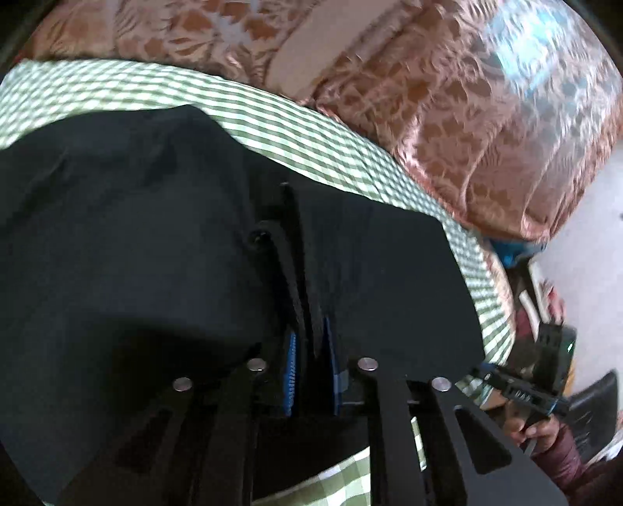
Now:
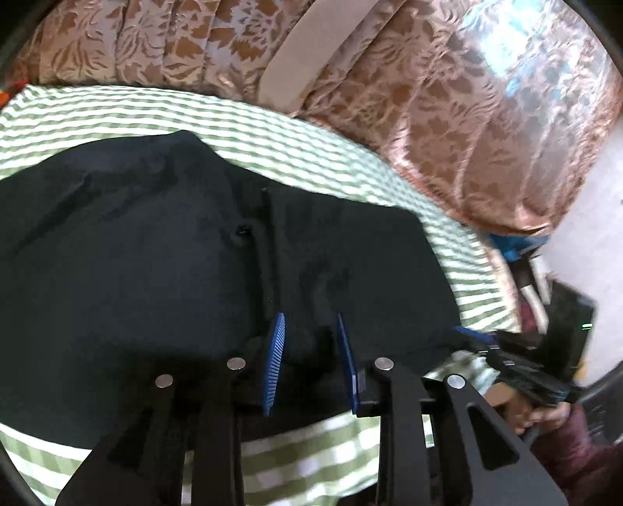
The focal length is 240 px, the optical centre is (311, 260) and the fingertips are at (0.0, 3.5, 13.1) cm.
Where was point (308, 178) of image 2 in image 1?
[322, 171]
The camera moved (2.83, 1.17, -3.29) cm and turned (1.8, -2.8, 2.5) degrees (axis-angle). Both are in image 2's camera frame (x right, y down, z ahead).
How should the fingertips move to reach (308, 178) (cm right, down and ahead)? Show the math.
In image 1: (322, 171)
Lens distortion: small
Without the rotation = (322, 171) rotated by (-1.8, 2.8, -2.5) degrees = (330, 179)
Disparity in x = 330 − 308 = 22 px
Pixels from centre = 330 − 311 = 19 px
Depth = (focal length × move right − pixels from centre × move ahead) ÷ disparity = (240 × 2.83 − 19 × (-3.29)) ÷ 22 = (679.2 − (-62.51)) ÷ 22 = 741.71 ÷ 22 = 33.7 cm
Right of the camera ≈ -0.5 cm
Down from the camera ≈ -11.9 cm
Offset = (right, down, depth) − fingertips = (-0.5, -11.9, 33.7) − (0.0, 3.5, 13.1) = (-0.5, -15.4, 20.6) cm
Would the fingertips close on that exact spot? no
